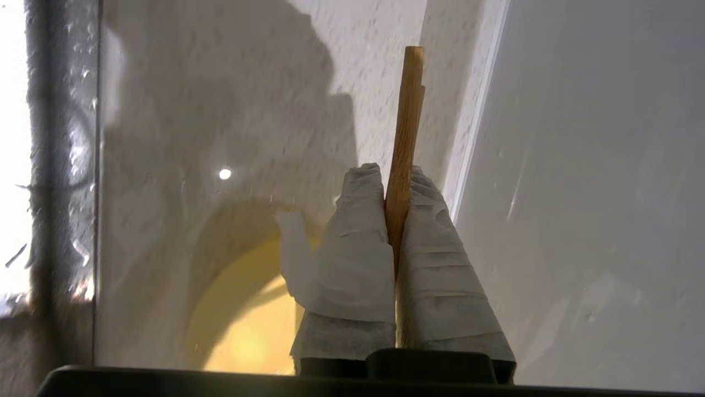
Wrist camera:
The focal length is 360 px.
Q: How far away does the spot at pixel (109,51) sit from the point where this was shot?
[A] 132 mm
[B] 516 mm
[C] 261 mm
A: A
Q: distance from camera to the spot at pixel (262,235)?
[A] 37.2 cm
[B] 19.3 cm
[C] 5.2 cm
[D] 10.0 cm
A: B
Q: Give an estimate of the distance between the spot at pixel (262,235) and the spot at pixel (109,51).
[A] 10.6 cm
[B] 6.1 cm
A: A
